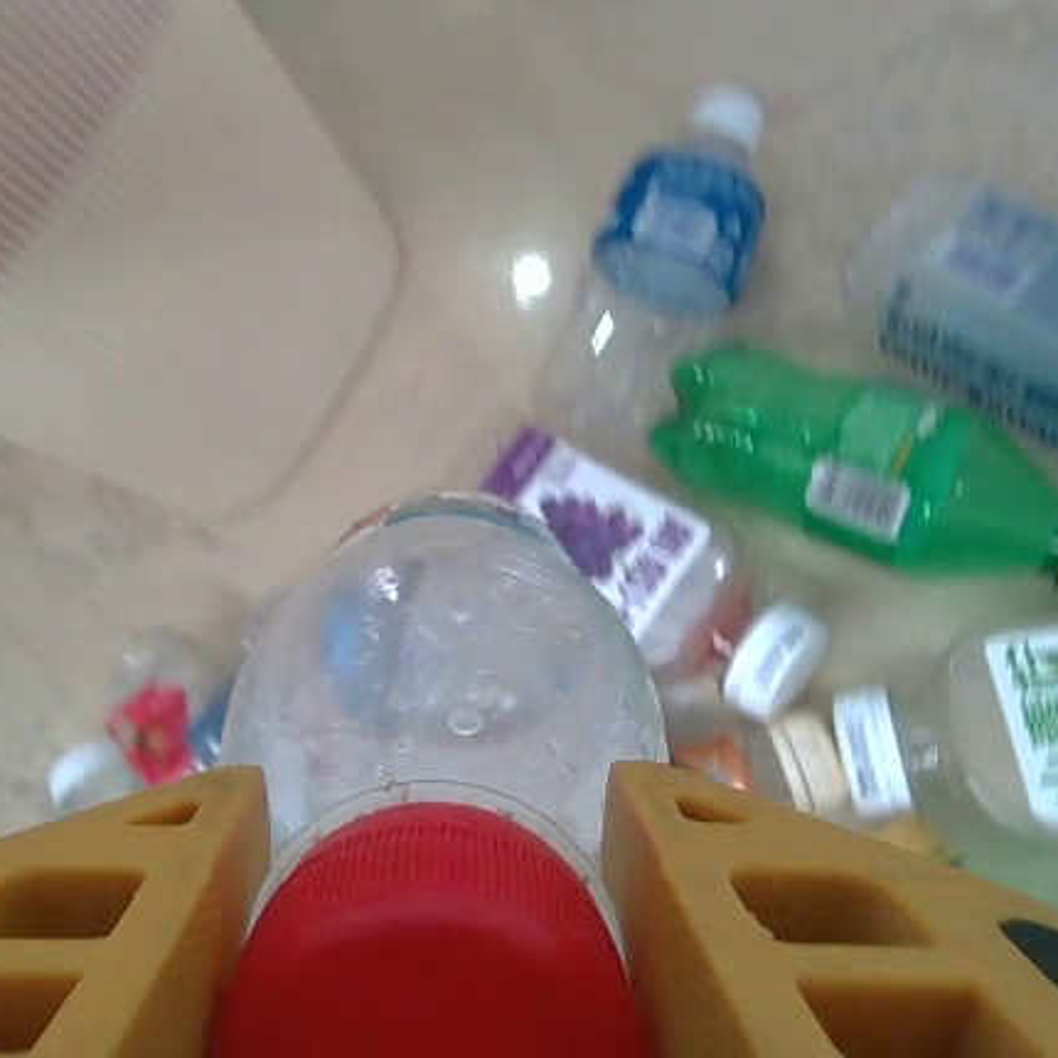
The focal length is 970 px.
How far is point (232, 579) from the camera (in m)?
0.498
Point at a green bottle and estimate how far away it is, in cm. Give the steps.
Pixel: (906, 478)
Edges: (875, 557), (937, 398)
Size in pixels = √((937 - 875)² + (557 - 398)²) = 171 px
True size ≈ 5.6 cm
Distance = focal length · true size / size in pixels = 970 · 5.6 / 171 = 31.8 cm
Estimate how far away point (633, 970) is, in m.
0.080
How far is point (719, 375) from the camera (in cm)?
35.9
